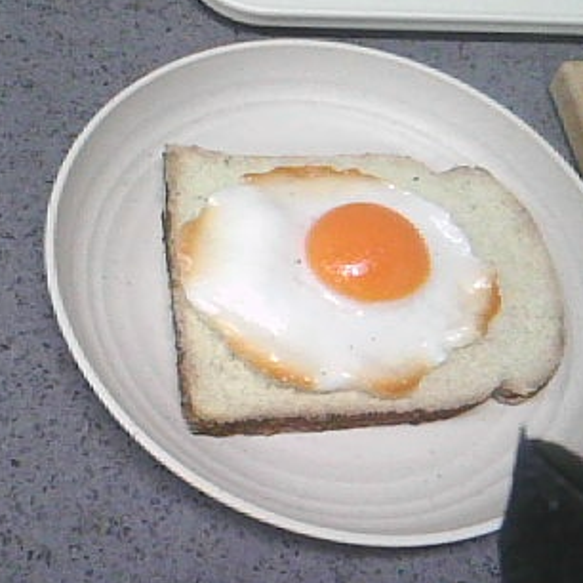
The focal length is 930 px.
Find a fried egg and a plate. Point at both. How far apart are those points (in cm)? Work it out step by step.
Fried egg: pixel (341, 282), depth ≈ 30.2 cm
Plate: pixel (410, 482), depth ≈ 29.1 cm
Difference across the image ≈ 6.5 cm
Depth difference = 30.2 - 29.1 = 1.1 cm
Distance = √(difference across the image² + depth difference²) = √(6.5² + 1.1²) = 6.6 cm
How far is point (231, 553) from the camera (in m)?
0.28
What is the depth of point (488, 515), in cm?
27.5
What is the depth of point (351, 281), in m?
0.30
